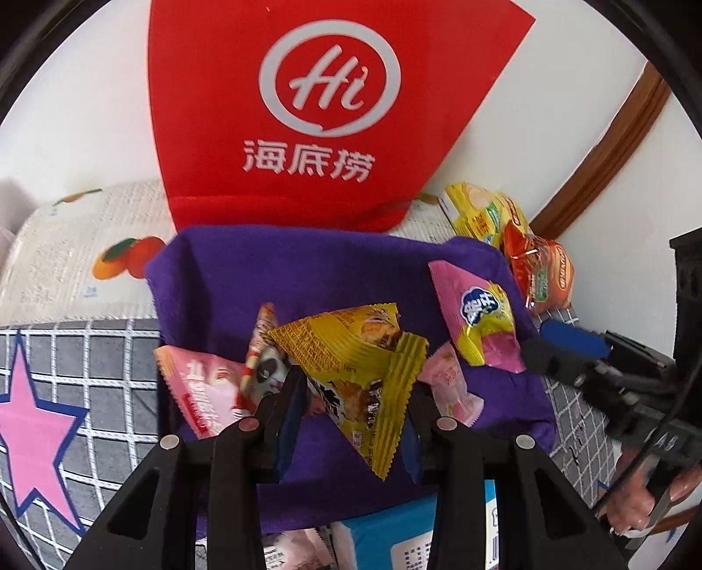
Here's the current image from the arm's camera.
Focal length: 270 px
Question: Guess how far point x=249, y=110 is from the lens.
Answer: about 12.7 cm

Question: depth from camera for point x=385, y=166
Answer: about 19.0 cm

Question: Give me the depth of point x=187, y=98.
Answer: about 10.4 cm

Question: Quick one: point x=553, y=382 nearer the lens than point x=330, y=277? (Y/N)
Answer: N

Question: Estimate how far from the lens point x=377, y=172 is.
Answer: about 19.5 cm

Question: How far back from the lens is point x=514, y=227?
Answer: about 28.9 cm

